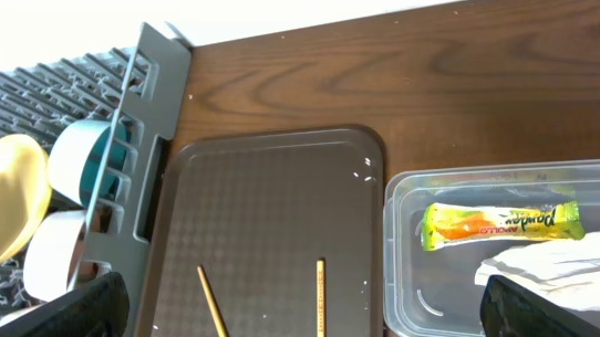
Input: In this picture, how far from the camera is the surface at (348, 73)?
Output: Looks like 472 mm.
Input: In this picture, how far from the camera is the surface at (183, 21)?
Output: Looks like 535 mm.
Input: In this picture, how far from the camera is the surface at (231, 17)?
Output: Looks like 520 mm.
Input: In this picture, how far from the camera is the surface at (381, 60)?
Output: Looks like 462 mm.
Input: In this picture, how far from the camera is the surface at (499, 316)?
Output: Looks like 86 mm.
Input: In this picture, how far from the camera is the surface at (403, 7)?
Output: Looks like 475 mm.
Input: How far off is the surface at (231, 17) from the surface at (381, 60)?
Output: I'd say 225 mm.
